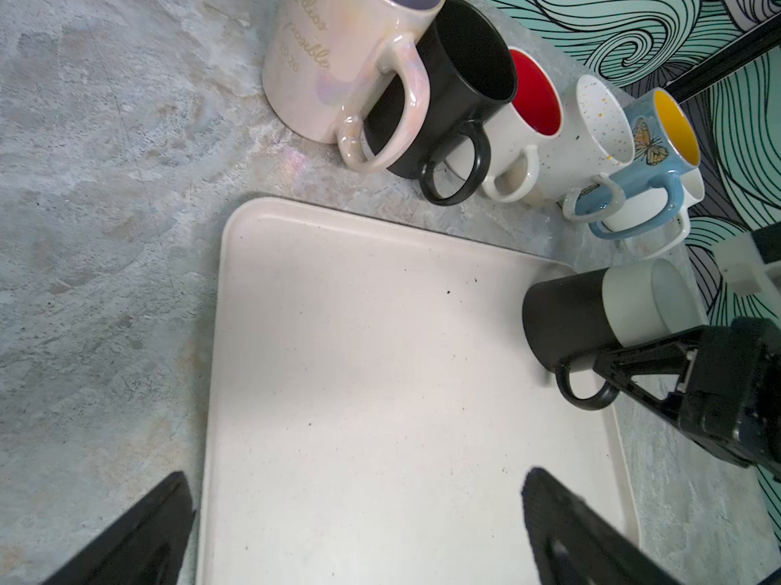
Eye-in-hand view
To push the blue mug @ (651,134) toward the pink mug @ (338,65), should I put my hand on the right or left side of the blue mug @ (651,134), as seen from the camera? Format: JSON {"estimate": "right"}
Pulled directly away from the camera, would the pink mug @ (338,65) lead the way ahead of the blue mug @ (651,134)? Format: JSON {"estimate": "no"}
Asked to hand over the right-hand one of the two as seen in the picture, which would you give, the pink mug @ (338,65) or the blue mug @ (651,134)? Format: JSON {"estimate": "the blue mug"}
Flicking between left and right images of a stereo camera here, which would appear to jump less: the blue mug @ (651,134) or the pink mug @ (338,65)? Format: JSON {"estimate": "the blue mug"}
